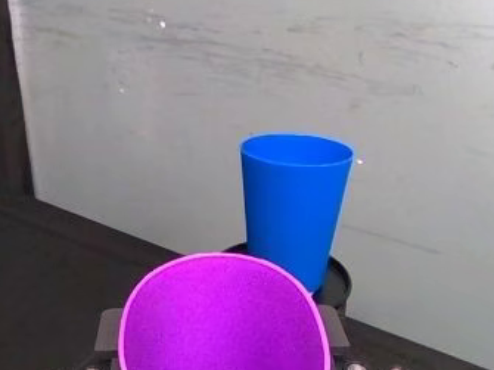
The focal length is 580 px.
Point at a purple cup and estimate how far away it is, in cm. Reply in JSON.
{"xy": [224, 357], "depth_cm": 17.4}
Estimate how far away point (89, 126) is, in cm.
103.0
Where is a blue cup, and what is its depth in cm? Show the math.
Location: (297, 173)
Edges: (243, 197), (337, 219)
Size in pixels = √((337 - 243)² + (219 - 197)²) = 97 px
Physical size ≈ 5.2 cm
Depth = focal length × physical size / size in pixels = 580 × 5.2 / 97 = 31.1 cm
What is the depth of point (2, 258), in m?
0.558
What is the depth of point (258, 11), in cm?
76.5
